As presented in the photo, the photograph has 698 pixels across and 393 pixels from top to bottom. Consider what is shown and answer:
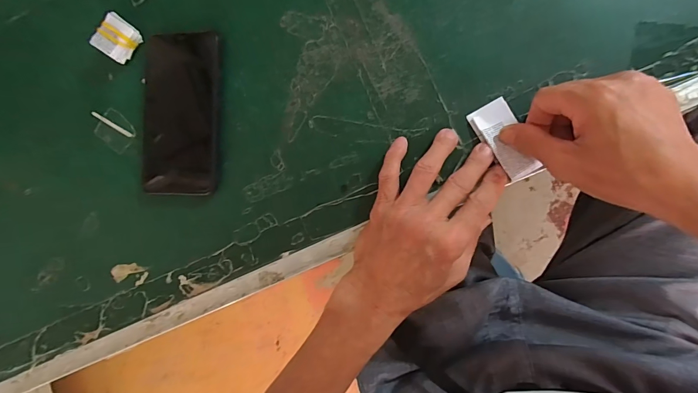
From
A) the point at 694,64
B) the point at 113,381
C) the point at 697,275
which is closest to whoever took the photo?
the point at 694,64

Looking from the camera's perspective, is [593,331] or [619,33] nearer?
[619,33]

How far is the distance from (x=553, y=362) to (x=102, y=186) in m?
0.496

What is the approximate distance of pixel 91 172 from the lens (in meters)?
0.373

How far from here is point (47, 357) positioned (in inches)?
14.52

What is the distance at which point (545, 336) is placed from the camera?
15.69 inches

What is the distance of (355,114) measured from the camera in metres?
0.337

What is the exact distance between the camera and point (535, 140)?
28.3 centimetres

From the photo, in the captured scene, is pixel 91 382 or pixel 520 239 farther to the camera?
pixel 91 382

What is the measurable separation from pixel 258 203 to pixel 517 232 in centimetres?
87.2

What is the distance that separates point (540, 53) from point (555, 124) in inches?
2.85

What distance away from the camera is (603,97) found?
0.237 metres

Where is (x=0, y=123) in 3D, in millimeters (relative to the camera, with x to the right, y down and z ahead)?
(-378, -79, 388)

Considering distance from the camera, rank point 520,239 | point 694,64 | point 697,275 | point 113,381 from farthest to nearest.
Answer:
1. point 113,381
2. point 520,239
3. point 697,275
4. point 694,64

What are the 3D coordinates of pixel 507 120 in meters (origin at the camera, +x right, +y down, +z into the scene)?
(0.140, -0.067, 0.316)

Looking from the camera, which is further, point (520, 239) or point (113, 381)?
point (113, 381)

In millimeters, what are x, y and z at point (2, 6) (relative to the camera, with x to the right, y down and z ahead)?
(-380, -208, 391)

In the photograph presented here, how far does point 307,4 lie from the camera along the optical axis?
34.5 cm

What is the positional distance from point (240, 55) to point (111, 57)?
0.411 feet

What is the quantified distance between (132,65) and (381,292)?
13.37 inches

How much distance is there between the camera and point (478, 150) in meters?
0.313

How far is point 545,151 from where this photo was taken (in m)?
0.277

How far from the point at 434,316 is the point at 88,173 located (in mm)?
399
